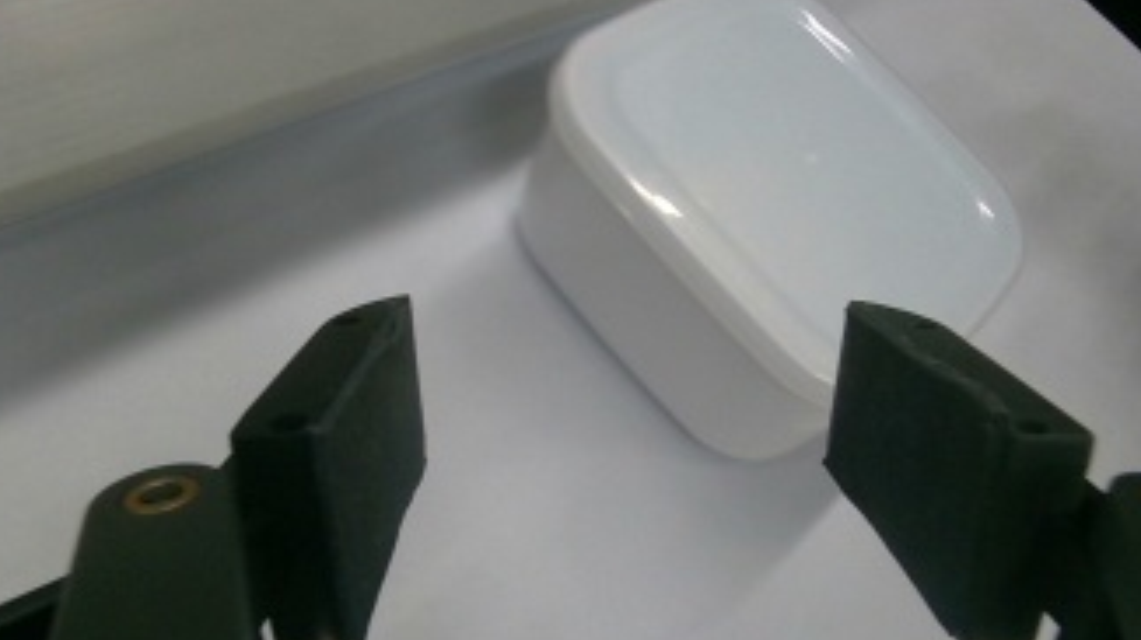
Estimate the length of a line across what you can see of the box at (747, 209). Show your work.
Physical span ≈ 12.0 cm
Opposite edges: (603, 342), (892, 77)
Span in the image = sqrt((892 - 603)^2 + (342 - 77)^2) = 392 px
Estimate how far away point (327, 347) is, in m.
0.09
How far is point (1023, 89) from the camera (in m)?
0.39
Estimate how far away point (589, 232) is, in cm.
20.0
